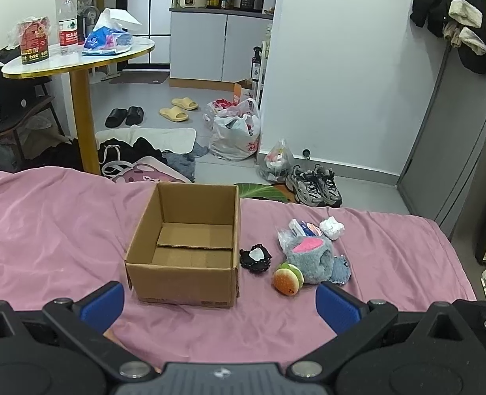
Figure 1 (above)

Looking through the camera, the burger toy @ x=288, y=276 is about 44 centimetres away.
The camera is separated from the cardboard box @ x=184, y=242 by 52 centimetres.
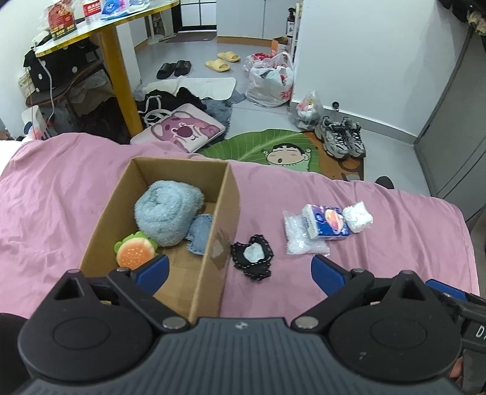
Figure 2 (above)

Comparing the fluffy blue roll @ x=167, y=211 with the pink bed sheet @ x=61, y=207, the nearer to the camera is the fluffy blue roll.
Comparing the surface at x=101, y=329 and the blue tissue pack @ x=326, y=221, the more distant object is the blue tissue pack @ x=326, y=221.
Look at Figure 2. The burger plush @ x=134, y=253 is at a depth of 27 centimetres.
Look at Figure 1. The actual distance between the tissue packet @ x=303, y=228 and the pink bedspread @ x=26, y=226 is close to 56 centimetres.
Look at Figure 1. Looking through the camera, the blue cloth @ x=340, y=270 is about 49 centimetres away.
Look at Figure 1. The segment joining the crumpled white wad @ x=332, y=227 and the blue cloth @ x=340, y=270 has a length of 9 centimetres.
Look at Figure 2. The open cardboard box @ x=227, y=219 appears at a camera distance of 27 centimetres.
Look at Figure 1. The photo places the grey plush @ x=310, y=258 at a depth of 45 centimetres.
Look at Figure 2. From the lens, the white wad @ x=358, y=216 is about 31 centimetres away.
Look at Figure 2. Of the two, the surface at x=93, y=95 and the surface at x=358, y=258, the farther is the surface at x=93, y=95.
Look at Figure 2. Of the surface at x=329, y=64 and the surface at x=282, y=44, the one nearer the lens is the surface at x=329, y=64.
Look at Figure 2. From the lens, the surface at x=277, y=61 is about 113 centimetres away.
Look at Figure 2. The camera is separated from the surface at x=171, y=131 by 95 centimetres.
